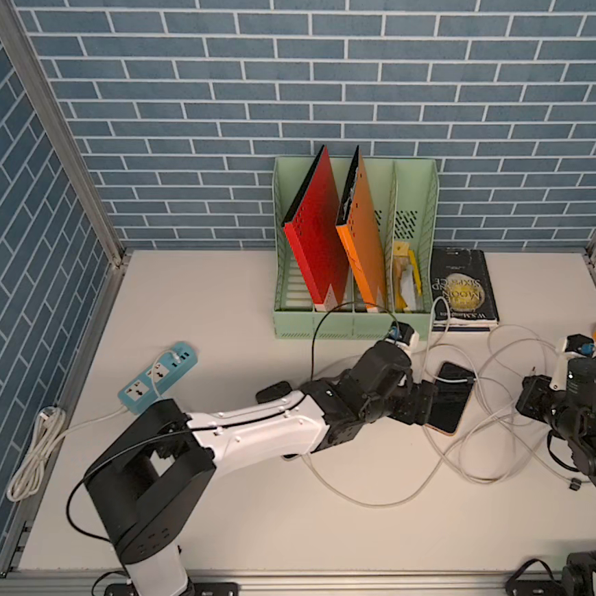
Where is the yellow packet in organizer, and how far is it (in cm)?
(407, 280), 111.8 cm
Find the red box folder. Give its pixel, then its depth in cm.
(314, 231), 86.0 cm
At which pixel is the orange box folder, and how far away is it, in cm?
(358, 228), 89.3 cm
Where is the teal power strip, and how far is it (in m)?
(138, 393), 0.955 m
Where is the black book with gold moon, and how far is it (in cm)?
(459, 277), 115.1 cm
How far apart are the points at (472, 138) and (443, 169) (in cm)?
9.0
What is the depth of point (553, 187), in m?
1.137
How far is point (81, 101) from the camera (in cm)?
96.8
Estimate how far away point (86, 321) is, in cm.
115.2
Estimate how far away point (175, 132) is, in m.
1.026
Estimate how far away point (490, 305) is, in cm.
110.1
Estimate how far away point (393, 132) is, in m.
1.020
